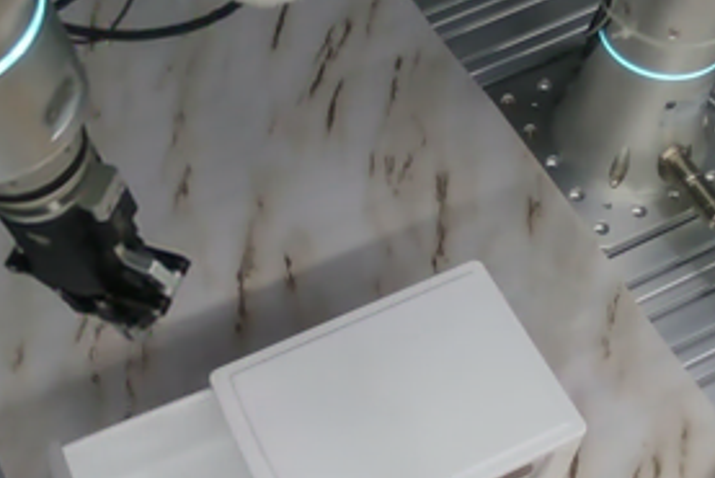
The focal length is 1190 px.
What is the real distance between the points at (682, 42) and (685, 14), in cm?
3.4
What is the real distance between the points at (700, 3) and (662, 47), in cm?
5.9
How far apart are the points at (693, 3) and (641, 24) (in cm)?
5.3
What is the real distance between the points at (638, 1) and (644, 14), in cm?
1.2
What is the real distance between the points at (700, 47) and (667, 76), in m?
0.041
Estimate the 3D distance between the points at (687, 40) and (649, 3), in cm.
5.0
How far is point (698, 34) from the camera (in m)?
1.030
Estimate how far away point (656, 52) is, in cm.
105.4
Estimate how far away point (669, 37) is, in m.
1.034
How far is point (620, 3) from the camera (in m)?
1.044
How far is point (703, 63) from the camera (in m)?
1.068
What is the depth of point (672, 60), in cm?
105.8
